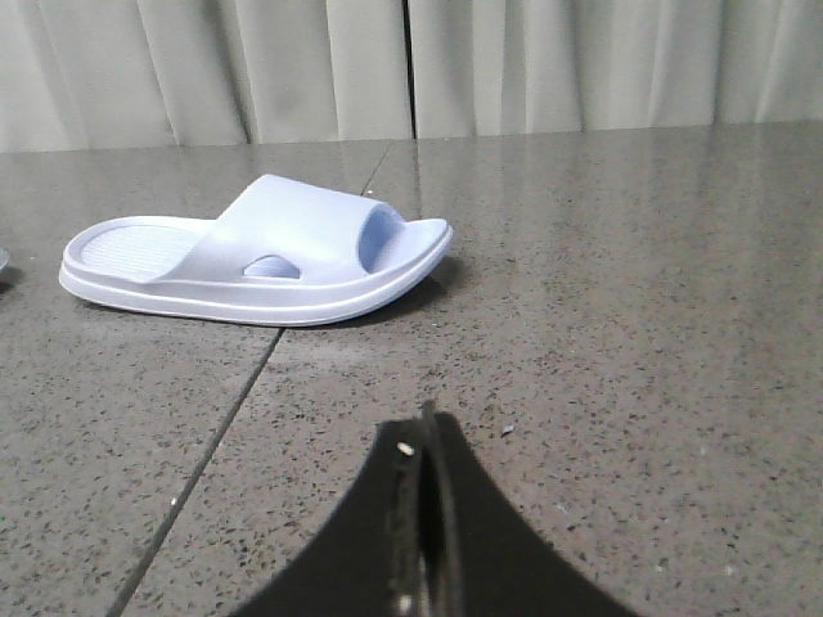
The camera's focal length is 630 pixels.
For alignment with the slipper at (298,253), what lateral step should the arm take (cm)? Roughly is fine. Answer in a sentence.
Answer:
Measured left/right from the fingertips, the slipper at (298,253) sits 6 cm left.
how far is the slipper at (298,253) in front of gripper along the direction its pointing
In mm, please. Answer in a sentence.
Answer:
Only counting the approach direction, the slipper at (298,253) is forward of the fingertip plane by 230 mm.
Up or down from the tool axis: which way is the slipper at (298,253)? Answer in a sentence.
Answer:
For pointing at the slipper at (298,253), the required vertical shift in the tool frame is down.
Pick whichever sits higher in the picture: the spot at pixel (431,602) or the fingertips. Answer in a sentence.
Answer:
The fingertips are higher in the picture.
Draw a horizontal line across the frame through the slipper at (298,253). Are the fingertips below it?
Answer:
Yes.
